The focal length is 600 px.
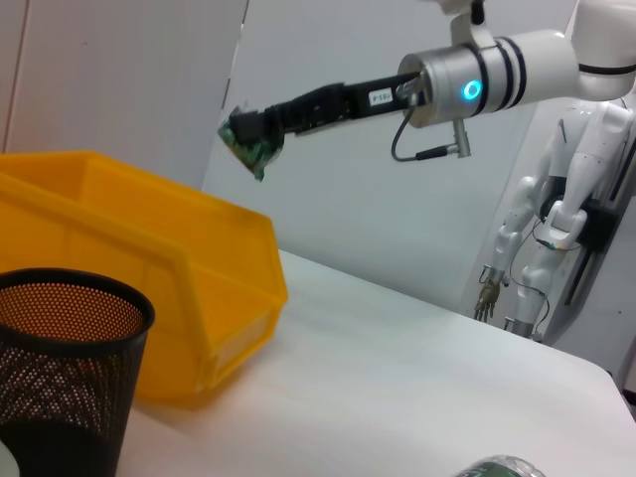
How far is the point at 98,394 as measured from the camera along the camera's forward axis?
0.947ft

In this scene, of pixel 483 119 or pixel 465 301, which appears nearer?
pixel 483 119

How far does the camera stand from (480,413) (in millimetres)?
546

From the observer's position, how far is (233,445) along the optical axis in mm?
401

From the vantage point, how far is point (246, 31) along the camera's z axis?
817mm

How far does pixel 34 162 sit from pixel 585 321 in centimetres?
188.6

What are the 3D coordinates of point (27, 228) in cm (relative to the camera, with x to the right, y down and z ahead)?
(-19.1, -0.9, 41.1)

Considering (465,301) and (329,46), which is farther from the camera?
(465,301)

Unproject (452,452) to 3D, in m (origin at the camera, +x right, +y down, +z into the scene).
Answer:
(0.109, 0.164, 0.472)

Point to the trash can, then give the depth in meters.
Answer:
(78, 388), 0.280 meters

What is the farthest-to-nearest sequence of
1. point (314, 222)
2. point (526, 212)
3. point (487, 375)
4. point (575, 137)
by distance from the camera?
1. point (526, 212)
2. point (575, 137)
3. point (314, 222)
4. point (487, 375)

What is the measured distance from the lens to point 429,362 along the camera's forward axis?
62.4 cm

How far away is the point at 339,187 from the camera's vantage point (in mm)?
826

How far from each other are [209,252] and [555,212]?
4.862 feet

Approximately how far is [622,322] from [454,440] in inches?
67.26

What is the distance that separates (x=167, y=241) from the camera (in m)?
0.380

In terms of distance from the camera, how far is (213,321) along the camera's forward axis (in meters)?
0.512

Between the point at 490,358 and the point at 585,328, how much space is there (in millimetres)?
1475
